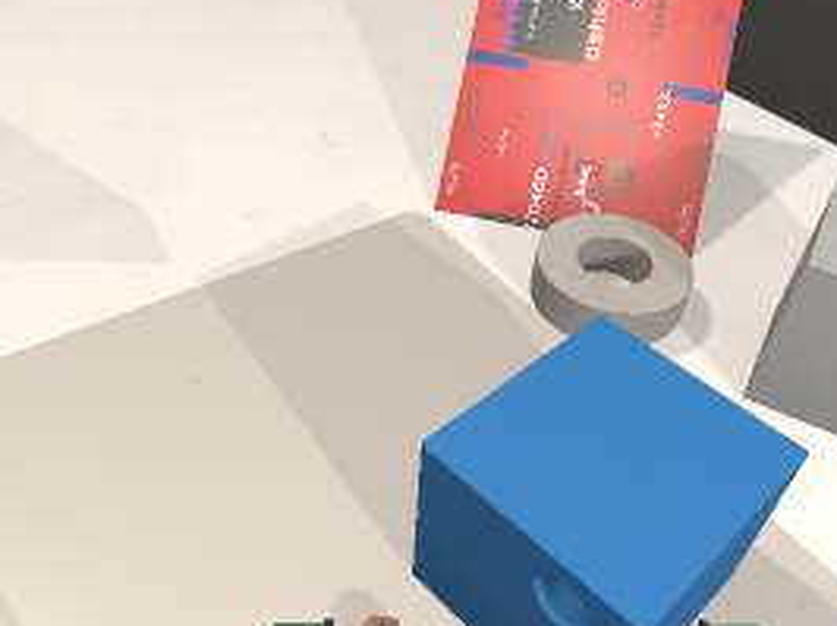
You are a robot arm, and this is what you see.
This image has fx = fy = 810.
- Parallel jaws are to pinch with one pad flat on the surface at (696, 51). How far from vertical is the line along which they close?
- 40°
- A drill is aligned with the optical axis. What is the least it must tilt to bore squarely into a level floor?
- 48°
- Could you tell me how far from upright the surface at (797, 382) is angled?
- 0°
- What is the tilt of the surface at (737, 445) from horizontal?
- 0°
